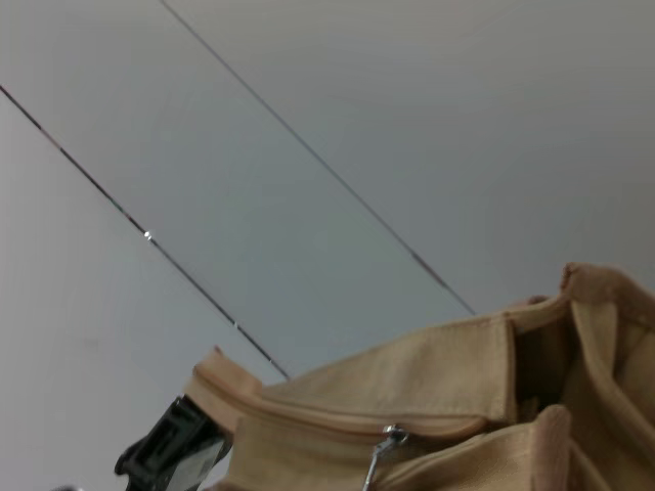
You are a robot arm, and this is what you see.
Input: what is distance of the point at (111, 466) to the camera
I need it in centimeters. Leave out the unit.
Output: 80.3
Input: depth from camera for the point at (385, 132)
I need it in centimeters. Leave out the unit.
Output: 57.1
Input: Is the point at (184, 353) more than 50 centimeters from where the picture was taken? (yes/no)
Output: Yes.
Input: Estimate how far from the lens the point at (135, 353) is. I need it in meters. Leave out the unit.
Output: 0.874
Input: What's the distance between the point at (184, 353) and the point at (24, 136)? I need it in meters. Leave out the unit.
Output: 0.409
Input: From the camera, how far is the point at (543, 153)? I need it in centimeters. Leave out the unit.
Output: 49.1
